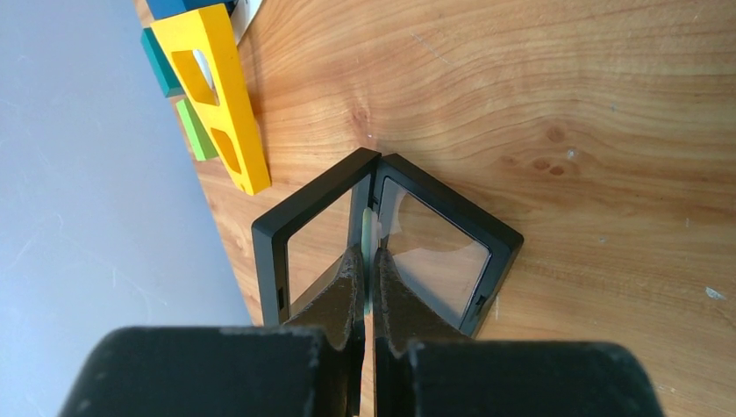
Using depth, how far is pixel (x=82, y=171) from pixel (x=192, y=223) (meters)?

0.131

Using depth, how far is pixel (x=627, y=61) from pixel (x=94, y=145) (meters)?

0.492

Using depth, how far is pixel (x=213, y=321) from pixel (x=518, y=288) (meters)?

0.493

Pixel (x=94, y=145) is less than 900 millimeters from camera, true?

Yes

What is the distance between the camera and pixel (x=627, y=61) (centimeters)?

9.3

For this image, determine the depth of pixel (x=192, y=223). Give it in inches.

19.5

